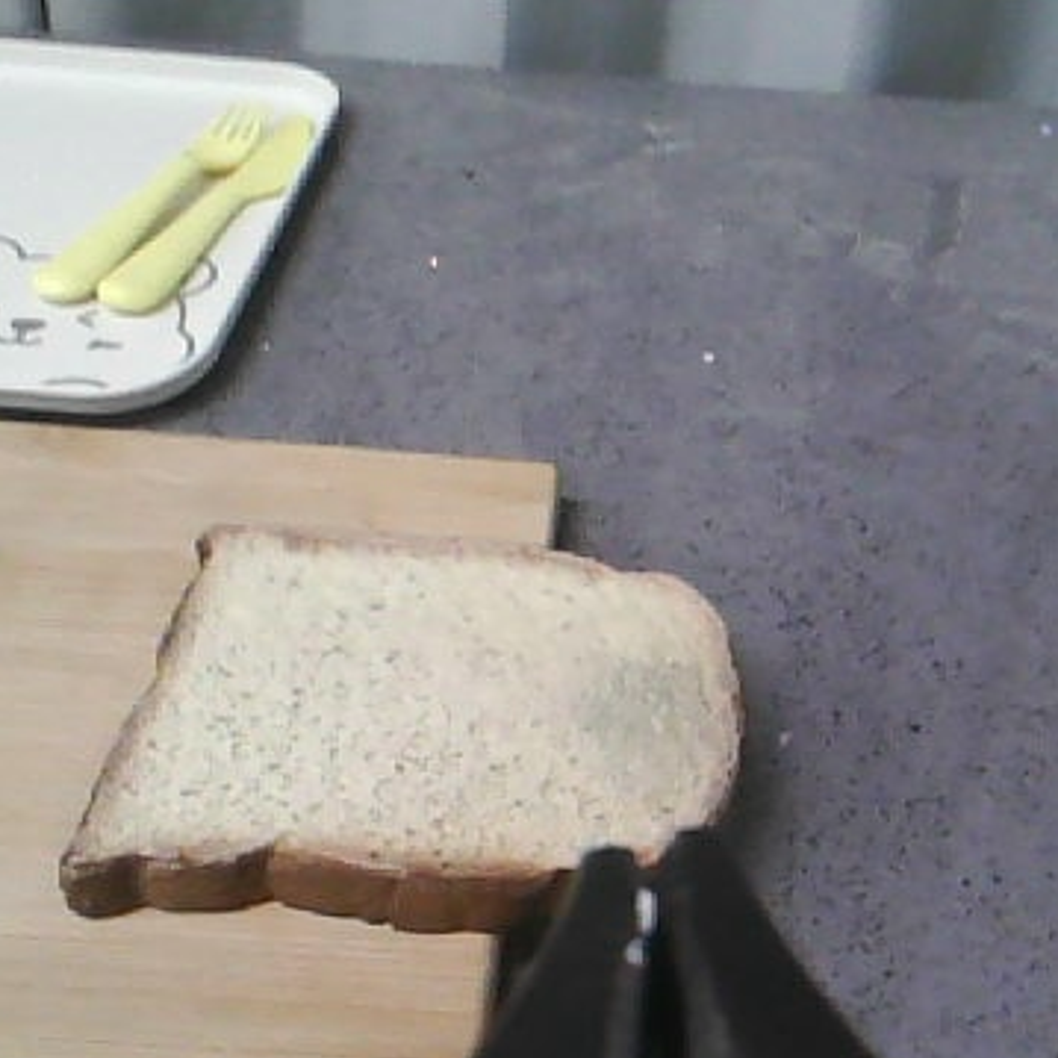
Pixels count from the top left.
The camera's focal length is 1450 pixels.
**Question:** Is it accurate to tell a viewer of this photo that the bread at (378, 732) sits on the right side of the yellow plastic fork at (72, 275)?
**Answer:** yes

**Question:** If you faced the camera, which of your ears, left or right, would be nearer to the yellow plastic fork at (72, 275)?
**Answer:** right

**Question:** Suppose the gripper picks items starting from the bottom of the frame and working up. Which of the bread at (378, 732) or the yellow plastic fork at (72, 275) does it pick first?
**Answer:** the bread

